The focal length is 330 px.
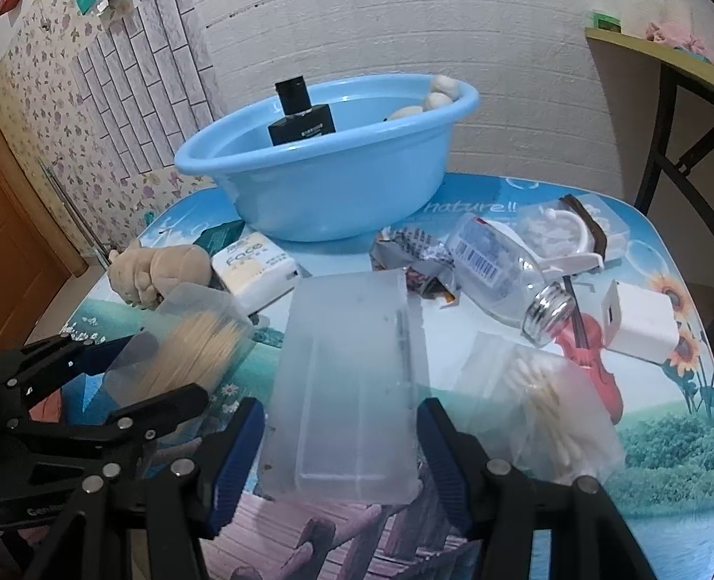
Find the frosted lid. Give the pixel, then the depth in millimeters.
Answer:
(350,385), 116 millimeters

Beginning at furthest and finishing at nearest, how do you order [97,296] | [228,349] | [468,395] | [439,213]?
[97,296] → [439,213] → [228,349] → [468,395]

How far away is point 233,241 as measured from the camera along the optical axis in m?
0.28

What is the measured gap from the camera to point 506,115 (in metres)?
0.61

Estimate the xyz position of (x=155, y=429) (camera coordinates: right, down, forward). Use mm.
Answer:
(-90, 61, 115)

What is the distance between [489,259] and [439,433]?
4.19 inches

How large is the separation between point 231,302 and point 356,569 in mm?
155

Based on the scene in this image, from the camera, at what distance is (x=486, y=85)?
1.876 ft

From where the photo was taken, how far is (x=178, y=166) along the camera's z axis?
19.2 centimetres

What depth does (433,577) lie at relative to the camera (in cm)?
8.7

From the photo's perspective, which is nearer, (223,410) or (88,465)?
(88,465)

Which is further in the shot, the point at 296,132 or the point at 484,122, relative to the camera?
the point at 484,122

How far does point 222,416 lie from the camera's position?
0.15 meters

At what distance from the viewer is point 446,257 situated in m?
0.17

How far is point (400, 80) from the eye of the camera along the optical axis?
0.30 m

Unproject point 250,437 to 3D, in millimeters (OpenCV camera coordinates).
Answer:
(-35, 48, 94)

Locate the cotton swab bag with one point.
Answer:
(546,401)

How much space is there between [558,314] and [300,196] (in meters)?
0.16

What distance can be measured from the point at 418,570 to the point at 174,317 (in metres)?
0.19
